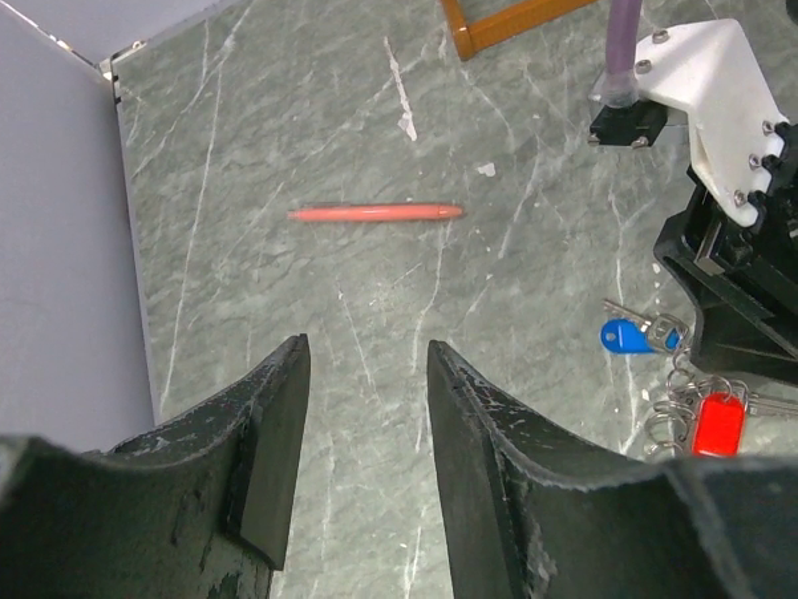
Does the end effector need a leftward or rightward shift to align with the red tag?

right

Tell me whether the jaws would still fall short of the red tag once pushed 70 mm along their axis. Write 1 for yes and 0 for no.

0

